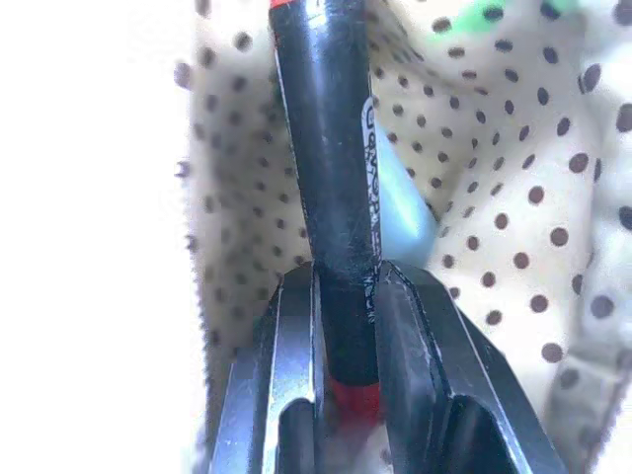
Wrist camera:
Distance of the point at (461, 340) from the lens?

The point at (461, 340) sits about 6.6 cm away.

Depth reading at the dark marker at (331, 168)?

8.4 cm from the camera.

How far from the camera would you say the point at (286, 42) is?

Somewhere near 7.6 cm.

How far into the scene is the point at (368, 252), counting from the camera?

It's about 9.4 cm away.

I'd like the distance from the camera to the point at (417, 364).

The point at (417, 364) sits about 6.4 cm away.

Which object lies further away from the lens, the point at (346, 225) or the point at (468, 422)?

The point at (346, 225), it's more distant.

